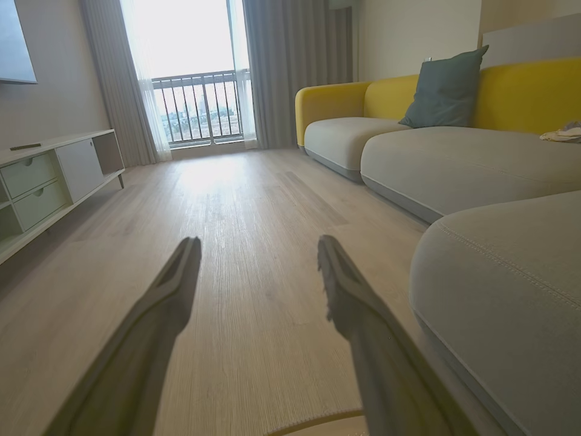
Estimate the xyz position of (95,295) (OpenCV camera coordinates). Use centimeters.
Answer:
(-71.5, 28.7, 104.1)

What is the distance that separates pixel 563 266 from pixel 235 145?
134.56 inches

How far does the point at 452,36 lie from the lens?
2.10 m

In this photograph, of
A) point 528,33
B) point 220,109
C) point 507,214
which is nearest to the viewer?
point 507,214

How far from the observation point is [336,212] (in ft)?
5.24

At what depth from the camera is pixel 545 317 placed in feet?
1.40

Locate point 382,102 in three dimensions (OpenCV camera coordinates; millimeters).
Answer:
(753, -961, 2495)

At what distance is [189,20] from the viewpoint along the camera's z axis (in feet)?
10.03

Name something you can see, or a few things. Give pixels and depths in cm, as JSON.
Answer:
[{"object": "crumpled cloth", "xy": [578, 133], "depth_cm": 106.2}, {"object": "seat", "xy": [542, 285], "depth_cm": 44.3}]

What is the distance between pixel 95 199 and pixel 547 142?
2.66 meters

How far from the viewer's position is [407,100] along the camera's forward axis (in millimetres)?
2168

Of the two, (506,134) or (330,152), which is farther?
(330,152)

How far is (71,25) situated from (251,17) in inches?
68.07

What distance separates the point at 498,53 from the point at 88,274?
2393mm

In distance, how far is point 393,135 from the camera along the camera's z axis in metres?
1.62

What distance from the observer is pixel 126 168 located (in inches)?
123.73

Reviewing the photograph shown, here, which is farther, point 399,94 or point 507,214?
point 399,94

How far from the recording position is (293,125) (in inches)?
140.74
